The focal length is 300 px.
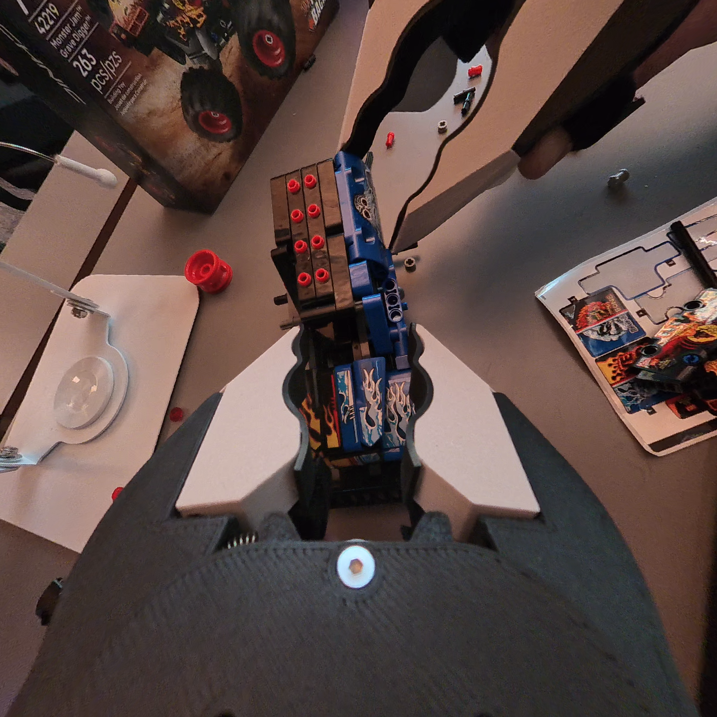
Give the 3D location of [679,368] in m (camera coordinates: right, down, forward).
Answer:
(0.151, 0.005, 0.141)

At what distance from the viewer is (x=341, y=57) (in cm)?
29.3

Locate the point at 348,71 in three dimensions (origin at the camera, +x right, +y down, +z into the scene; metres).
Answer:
(-0.010, -0.273, 0.285)

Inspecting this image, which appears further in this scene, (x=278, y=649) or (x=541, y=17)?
(x=541, y=17)

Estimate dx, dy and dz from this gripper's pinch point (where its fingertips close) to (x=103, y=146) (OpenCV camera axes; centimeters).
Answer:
(-20.3, -15.3, 8.7)

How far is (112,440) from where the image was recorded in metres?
0.241

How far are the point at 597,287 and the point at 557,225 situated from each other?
0.049m

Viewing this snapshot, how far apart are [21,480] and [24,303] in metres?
0.195

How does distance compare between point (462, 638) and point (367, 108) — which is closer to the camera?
point (462, 638)

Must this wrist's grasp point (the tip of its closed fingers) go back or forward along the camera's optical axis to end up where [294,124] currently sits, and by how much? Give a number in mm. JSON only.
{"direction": "forward", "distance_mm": 135}

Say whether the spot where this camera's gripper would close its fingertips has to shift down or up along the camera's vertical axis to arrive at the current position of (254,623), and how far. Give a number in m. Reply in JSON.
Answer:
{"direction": "down", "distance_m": 0.053}

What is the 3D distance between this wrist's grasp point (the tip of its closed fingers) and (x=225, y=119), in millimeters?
247

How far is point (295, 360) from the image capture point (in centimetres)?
10.7

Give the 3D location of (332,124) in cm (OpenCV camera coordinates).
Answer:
(-2.4, -21.2, 27.3)

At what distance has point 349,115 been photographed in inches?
5.25

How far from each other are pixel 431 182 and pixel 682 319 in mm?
149

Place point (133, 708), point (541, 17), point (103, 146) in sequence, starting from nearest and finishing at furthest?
point (133, 708) < point (541, 17) < point (103, 146)

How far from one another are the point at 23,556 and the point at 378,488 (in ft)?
0.989

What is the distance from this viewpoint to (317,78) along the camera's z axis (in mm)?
294

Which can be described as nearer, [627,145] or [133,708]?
[133,708]

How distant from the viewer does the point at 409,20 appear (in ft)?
0.361

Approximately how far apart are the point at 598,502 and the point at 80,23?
0.323 meters

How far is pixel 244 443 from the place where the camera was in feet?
0.247

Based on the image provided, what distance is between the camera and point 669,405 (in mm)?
153

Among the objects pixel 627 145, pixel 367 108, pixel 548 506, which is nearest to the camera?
pixel 548 506

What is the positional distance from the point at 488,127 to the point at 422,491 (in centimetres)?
12.3

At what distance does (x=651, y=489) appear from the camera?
0.482 feet
